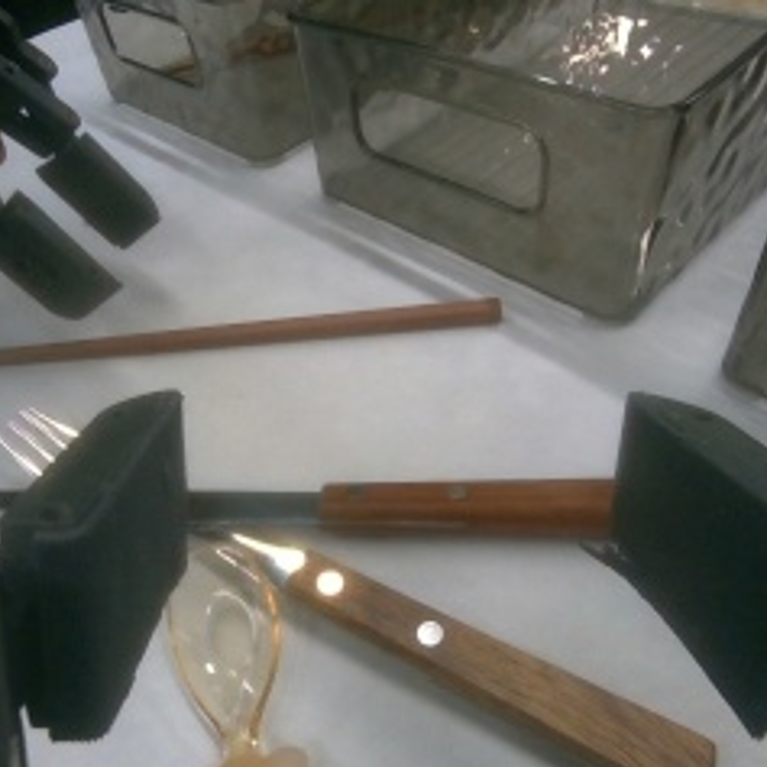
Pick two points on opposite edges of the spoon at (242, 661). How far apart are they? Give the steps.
Actual size: about 2.6 cm
Opposite edges: (179, 673), (281, 655)
Size in pixels = sqrt((281 - 179)^2 + (673 - 655)^2) = 104 px
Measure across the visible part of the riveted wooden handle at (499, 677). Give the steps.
Actual size: about 1.3 cm
Opposite edges: (486, 704), (514, 649)
Size in pixels = sqrt((514 - 486)^2 + (704 - 649)^2) = 62 px
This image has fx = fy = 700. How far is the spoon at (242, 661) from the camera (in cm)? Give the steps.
Depth = focal length * actual size / size in pixels = 700 * 2.6 / 104 = 17.5 cm
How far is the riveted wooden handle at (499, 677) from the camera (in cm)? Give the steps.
Depth = focal length * actual size / size in pixels = 700 * 1.3 / 62 = 14.7 cm
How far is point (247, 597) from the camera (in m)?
0.186
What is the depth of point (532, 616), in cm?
17.4
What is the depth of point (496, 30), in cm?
35.5
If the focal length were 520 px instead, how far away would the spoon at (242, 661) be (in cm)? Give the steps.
Depth = focal length * actual size / size in pixels = 520 * 2.6 / 104 = 13.0 cm
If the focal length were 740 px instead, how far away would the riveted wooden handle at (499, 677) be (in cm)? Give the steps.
Depth = focal length * actual size / size in pixels = 740 * 1.3 / 62 = 15.5 cm
